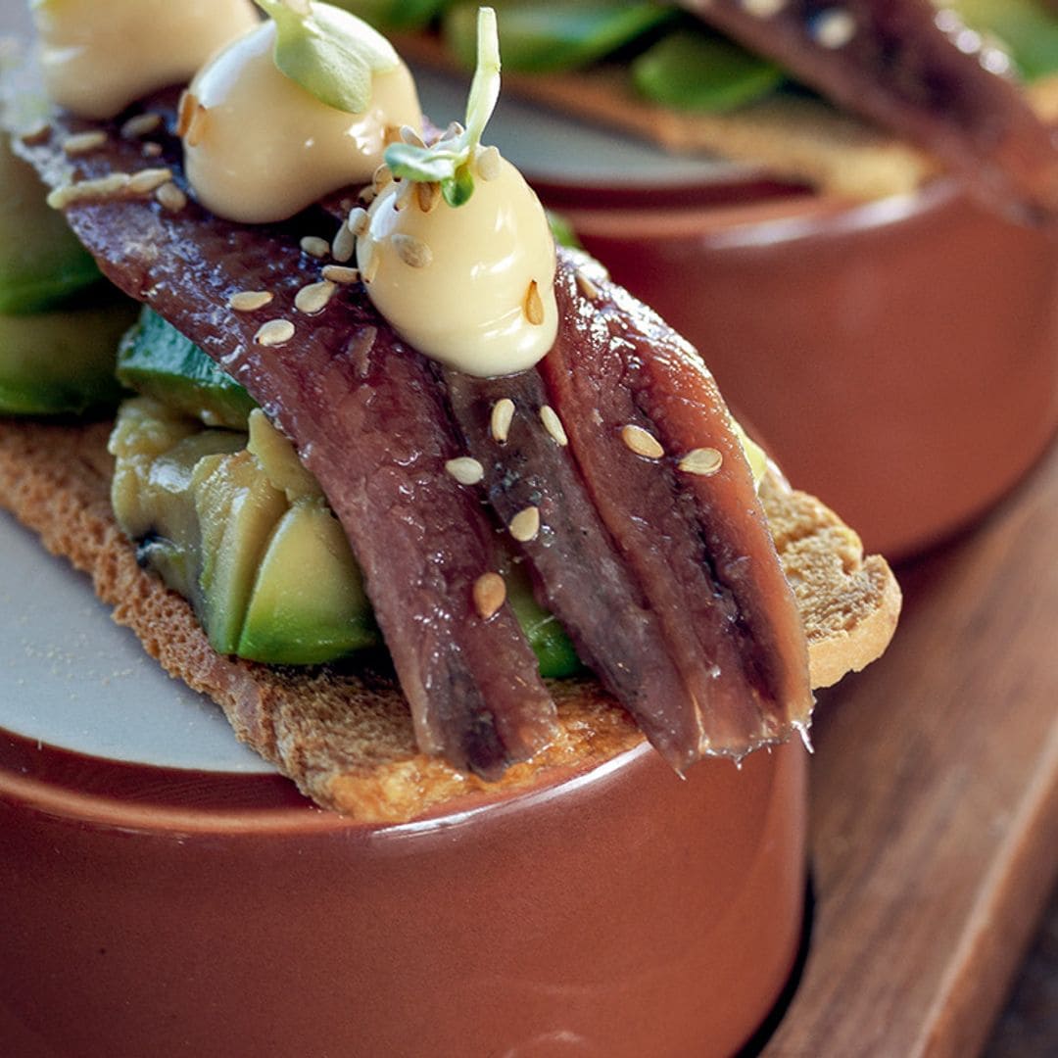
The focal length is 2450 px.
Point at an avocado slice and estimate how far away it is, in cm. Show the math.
Pixel: (308, 594)
Endpoints: (300, 663), (316, 501)
Apparent span = √((316 − 300)² + (663 − 501)²) = 163 px
True span ≈ 1.2 cm
Distance = focal length × true span / apparent span = 2450 × 1.2 / 163 = 18.0 cm
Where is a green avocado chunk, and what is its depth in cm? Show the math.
Pixel: (180, 374)
Endpoints: (126, 336), (246, 420)
Apparent span = √((246 − 126)² + (420 − 336)²) = 146 px
True span ≈ 1.2 cm
Distance = focal length × true span / apparent span = 2450 × 1.2 / 146 = 20.1 cm
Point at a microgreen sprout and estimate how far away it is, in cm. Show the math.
Pixel: (467, 139)
Endpoints: (432, 181), (495, 14)
Apparent span = √((495 − 432)² + (181 − 14)²) = 178 px
True span ≈ 1.3 cm
Distance = focal length × true span / apparent span = 2450 × 1.3 / 178 = 17.9 cm
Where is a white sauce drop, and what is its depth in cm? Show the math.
Pixel: (281, 133)
Endpoints: (184, 144), (421, 119)
Apparent span = √((421 − 184)² + (144 − 119)²) = 238 px
True span ≈ 1.9 cm
Distance = focal length × true span / apparent span = 2450 × 1.9 / 238 = 19.6 cm
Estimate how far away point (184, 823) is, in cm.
18.0
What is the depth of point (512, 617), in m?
0.181
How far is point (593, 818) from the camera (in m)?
0.186
